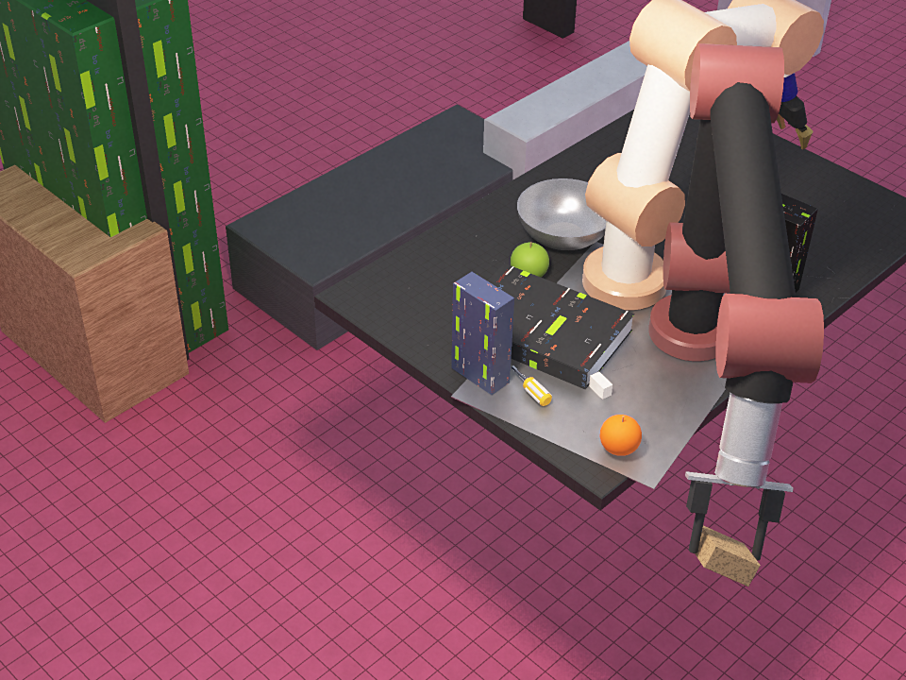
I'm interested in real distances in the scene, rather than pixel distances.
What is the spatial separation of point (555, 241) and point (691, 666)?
914 millimetres

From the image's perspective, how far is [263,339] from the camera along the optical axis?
334.4 cm

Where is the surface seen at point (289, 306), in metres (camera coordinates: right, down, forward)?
(-0.392, -0.080, 3.308)

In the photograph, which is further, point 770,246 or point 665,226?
point 665,226

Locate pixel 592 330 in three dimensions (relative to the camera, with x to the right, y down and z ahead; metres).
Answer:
(0.217, -0.015, 2.155)

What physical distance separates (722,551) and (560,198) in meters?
0.902

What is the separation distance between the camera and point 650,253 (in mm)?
2218

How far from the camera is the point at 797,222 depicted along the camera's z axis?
7.071ft

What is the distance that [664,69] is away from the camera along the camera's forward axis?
6.621 feet

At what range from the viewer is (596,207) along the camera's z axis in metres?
2.182

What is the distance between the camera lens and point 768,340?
1.623 meters

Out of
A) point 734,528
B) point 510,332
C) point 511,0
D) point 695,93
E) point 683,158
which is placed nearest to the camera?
point 695,93

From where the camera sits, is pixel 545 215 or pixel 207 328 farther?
pixel 207 328

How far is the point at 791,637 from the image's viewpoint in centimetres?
271.2

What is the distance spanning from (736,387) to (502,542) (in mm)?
1293

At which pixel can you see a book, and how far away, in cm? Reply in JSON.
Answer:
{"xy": [561, 327], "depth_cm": 215.9}

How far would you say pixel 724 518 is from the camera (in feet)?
9.637

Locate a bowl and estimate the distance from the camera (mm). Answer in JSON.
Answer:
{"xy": [560, 214], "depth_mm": 2423}

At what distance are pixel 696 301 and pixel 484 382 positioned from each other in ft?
1.136
